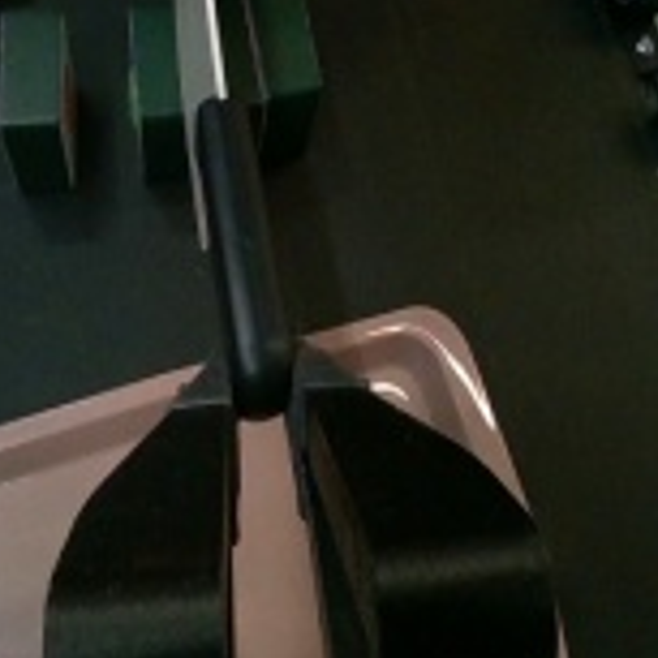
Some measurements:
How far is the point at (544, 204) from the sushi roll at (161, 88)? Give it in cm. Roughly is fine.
about 16cm
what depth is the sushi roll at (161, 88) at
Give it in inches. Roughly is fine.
about 9in
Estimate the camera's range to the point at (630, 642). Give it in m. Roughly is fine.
about 0.25m
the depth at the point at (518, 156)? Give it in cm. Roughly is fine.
about 28cm
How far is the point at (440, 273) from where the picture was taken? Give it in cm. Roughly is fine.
about 27cm
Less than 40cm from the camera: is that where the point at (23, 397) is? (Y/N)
Y
